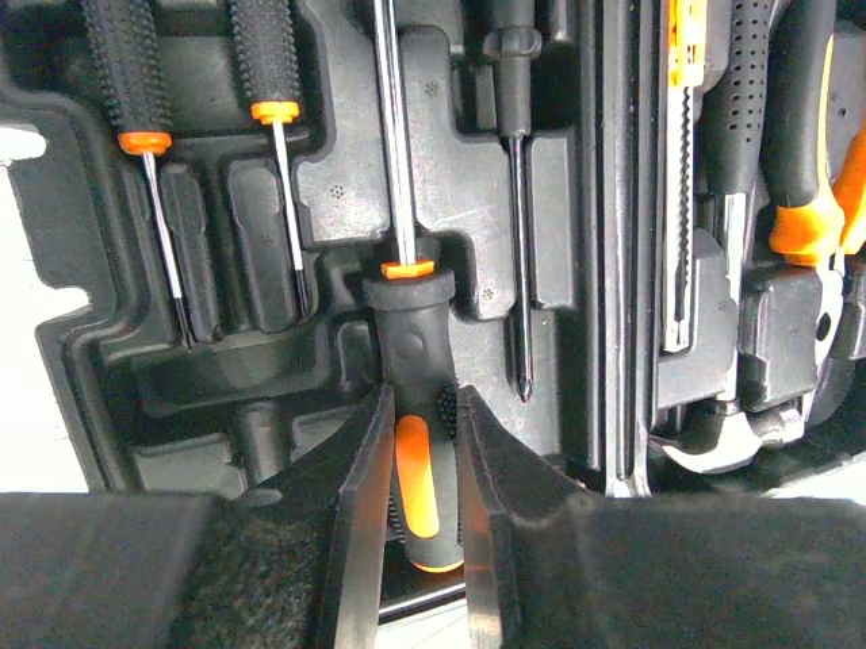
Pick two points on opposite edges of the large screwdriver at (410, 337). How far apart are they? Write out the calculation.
Physical span: about 12.9 cm
Edge pixels: (403, 93), (417, 566)
Span in the image = sqrt((417 - 403)^2 + (566 - 93)^2) = 473 px
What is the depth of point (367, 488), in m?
0.08
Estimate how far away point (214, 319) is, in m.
0.13
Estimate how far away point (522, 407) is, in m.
0.16
